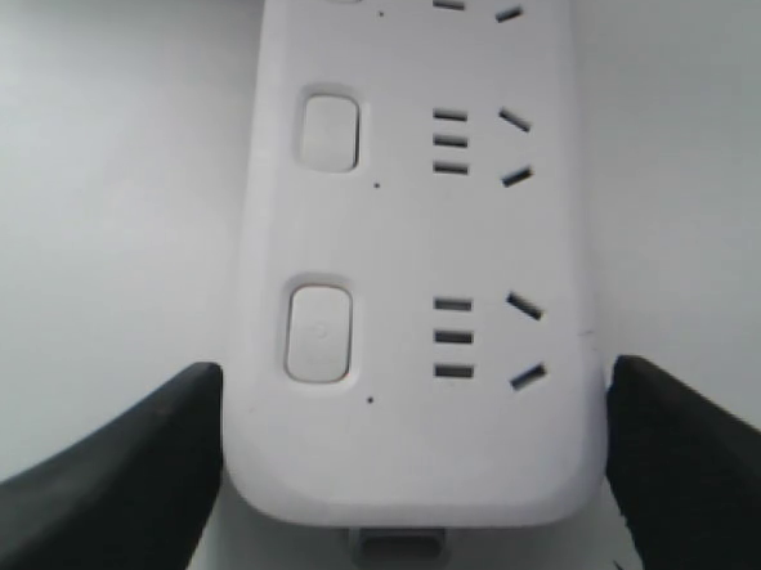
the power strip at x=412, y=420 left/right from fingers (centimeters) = left 0.1
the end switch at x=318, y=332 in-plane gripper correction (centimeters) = left 1.8, up 1.9
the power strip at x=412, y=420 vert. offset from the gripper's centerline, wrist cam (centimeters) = up 0.6
